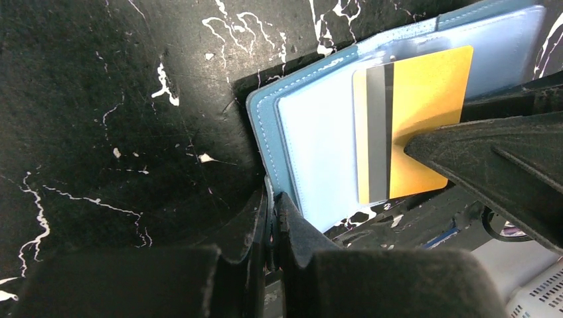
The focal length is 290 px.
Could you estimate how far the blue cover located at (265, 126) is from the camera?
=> 4.7 inches
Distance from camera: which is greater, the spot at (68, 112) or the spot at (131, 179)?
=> the spot at (131, 179)
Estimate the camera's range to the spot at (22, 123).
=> 3.6 inches
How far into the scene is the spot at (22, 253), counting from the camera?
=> 4.3 inches
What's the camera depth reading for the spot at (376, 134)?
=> 5.8 inches
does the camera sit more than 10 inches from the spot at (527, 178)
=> no
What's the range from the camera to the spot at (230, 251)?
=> 2.9 inches
